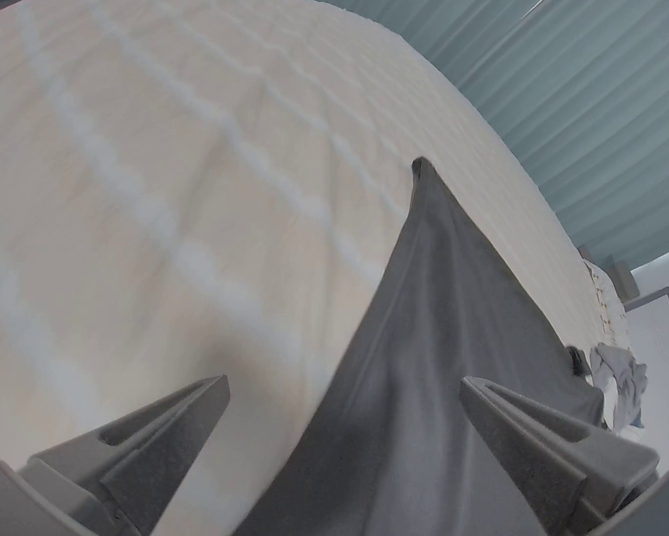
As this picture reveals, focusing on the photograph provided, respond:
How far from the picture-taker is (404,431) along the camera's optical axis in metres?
0.12

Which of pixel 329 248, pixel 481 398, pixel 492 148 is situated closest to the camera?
pixel 481 398

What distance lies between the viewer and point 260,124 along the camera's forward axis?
0.547 feet

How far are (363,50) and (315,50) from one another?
189 mm

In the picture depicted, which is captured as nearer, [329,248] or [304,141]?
[329,248]

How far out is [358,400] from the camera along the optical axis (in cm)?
11.9

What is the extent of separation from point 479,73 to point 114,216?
1.66 m

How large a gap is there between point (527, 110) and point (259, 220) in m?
1.64

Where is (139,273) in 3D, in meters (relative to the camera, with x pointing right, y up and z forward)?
(-0.085, -0.003, 0.094)

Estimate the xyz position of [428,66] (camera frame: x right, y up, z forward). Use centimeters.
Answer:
(35.0, 75.9, 75.3)

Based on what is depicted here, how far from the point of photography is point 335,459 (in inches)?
3.91

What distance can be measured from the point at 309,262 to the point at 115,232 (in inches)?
3.96

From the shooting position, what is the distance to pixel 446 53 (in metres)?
1.05

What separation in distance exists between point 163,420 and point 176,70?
0.23 m

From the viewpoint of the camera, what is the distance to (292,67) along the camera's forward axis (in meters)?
0.23

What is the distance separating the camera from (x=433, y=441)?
128mm

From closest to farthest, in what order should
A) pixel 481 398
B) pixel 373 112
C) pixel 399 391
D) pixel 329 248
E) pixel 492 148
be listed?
pixel 481 398 → pixel 399 391 → pixel 329 248 → pixel 373 112 → pixel 492 148

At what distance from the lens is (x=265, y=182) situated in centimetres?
14.9

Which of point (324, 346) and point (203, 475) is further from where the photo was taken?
point (324, 346)

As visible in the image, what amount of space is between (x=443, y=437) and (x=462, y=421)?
0.077 feet

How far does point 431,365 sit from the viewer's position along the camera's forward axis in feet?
0.49

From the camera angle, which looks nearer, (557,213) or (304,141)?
(304,141)

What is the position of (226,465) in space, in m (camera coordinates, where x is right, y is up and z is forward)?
(-0.045, -0.082, 0.084)
